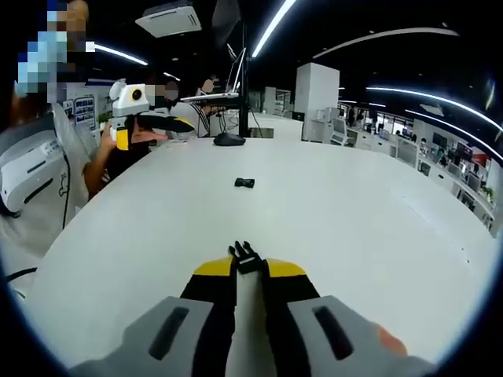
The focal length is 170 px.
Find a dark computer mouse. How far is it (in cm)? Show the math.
Position in the image: (229, 139)
Edge pixels: (214, 139), (244, 139)
Apparent size = 244 - 214 = 30 px
Real size ≈ 9.4 cm
Distance from the camera = focal length · real size / apparent size = 170 · 9.4 / 30 = 53.3 cm
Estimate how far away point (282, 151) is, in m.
0.487
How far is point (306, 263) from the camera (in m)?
0.132
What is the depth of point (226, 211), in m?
0.199
